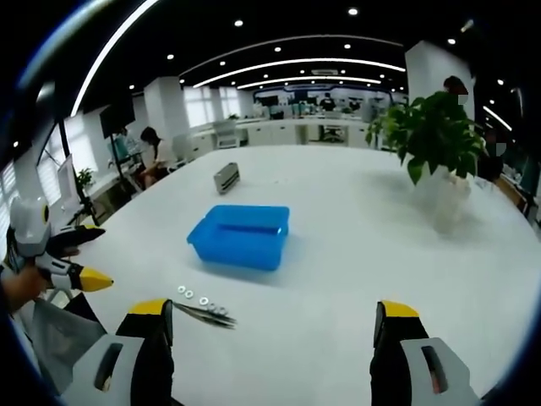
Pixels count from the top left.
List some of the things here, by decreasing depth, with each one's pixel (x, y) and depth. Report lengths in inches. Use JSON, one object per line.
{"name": "black monitor", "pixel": [265, 101], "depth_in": 190.7}
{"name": "office chair", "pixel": [331, 133], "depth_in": 179.5}
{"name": "office chair", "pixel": [225, 130], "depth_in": 108.5}
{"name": "gray stapler", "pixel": [228, 176], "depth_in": 21.9}
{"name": "blue plastic box", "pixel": [248, 236], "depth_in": 14.3}
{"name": "metal tweezers", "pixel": [204, 315], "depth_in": 8.7}

